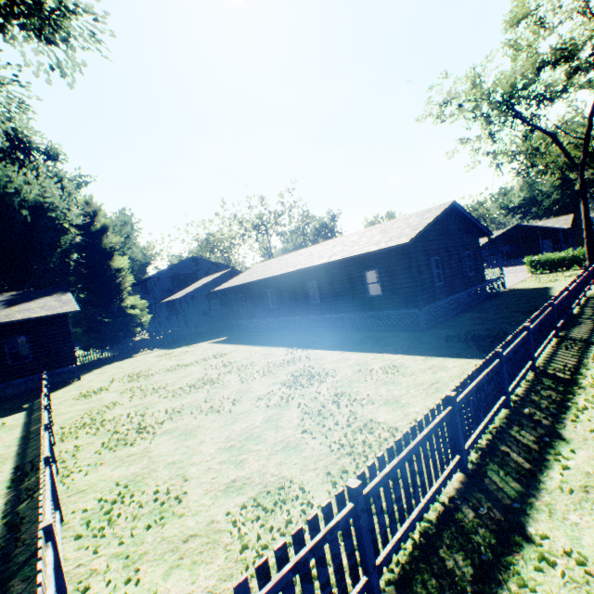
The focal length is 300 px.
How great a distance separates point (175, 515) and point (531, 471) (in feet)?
18.6

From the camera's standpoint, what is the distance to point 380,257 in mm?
16500

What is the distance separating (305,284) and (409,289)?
26.0 feet

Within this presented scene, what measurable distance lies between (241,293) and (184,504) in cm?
2363

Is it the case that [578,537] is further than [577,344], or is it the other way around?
[577,344]

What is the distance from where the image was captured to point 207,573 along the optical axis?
151 inches

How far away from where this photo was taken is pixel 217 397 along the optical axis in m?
10.7

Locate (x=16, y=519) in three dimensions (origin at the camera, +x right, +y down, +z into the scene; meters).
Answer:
(-5.44, 4.31, 5.76)

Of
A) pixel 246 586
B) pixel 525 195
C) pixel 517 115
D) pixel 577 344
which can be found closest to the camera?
pixel 246 586

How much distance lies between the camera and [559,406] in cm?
610

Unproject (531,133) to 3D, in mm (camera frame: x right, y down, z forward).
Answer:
(20812, -14547, 26375)

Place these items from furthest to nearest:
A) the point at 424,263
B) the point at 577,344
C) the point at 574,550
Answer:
the point at 424,263
the point at 577,344
the point at 574,550

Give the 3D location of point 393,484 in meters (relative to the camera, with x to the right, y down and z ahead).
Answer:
(1.18, 2.29, 3.64)

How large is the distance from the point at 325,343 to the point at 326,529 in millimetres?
13622

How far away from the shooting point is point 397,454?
12.3 ft

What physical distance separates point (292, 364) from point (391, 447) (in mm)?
9781

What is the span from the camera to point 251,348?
757 inches

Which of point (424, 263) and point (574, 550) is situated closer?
point (574, 550)

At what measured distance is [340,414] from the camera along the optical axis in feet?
25.0

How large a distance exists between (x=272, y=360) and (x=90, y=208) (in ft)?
85.2

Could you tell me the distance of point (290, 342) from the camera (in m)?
18.9

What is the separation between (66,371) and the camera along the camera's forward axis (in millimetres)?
18875
